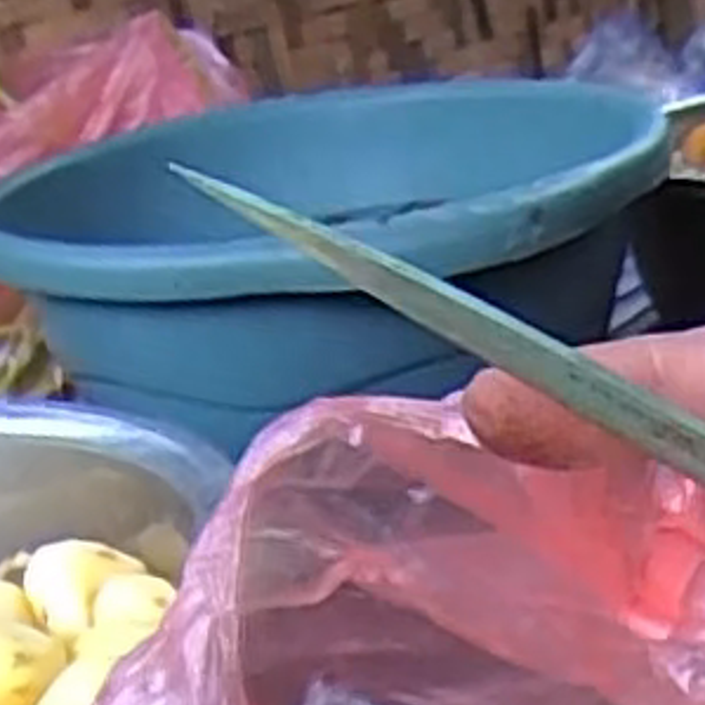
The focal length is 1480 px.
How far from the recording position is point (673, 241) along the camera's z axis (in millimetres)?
769

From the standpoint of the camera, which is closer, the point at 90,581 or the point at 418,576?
the point at 418,576

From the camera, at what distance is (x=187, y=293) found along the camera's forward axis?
0.613m

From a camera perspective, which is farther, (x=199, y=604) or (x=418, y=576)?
(x=418, y=576)

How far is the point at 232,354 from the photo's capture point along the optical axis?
2.083 feet

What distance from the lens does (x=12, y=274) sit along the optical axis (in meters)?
0.657

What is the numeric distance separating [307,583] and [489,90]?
0.650m

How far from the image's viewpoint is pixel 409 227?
1.947 feet

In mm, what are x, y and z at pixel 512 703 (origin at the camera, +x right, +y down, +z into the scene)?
(31, 68, 281)

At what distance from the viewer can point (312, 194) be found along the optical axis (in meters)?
0.914

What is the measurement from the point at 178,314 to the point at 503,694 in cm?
37.2

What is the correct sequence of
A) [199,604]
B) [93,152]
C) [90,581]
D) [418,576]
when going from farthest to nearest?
[93,152], [90,581], [418,576], [199,604]

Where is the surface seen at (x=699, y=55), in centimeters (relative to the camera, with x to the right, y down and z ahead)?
(34.8, -29.8, 148.8)

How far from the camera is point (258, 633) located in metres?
0.270

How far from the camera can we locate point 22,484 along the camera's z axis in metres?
0.539

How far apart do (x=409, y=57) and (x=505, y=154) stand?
468 millimetres

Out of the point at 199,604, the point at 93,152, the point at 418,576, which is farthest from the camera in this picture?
the point at 93,152

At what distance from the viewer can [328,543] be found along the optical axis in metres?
0.269

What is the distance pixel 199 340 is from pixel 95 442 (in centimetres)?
13.5

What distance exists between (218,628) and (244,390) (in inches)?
16.28

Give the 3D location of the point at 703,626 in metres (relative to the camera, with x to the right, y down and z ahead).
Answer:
(0.066, 0.051, 0.274)

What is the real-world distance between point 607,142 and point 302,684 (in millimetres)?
621
